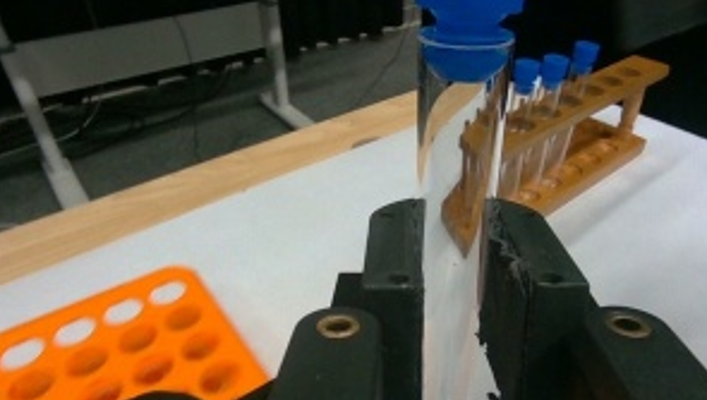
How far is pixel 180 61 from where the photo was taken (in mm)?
1754

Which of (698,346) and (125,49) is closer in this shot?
(698,346)

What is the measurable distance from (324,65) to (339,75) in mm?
126

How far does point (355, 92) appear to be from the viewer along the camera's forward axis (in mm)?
2176

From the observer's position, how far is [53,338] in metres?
0.260

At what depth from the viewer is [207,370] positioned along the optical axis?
0.781ft

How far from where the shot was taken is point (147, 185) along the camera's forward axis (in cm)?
49.3

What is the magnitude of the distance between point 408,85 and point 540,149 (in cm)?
192.0

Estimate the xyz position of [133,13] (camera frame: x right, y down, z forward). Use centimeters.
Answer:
(-74.2, -63.3, 187.8)

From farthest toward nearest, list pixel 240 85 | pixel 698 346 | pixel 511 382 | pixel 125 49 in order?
pixel 240 85 → pixel 125 49 → pixel 698 346 → pixel 511 382

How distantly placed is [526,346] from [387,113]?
0.542 meters

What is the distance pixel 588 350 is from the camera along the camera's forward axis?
0.067 meters

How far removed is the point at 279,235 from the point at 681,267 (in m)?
0.292

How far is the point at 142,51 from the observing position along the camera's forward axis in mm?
1674

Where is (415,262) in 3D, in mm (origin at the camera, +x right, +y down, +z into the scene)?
(10, 10, 83)

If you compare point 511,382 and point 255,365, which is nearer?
point 511,382

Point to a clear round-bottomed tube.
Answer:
(446, 300)

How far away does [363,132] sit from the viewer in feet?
1.864
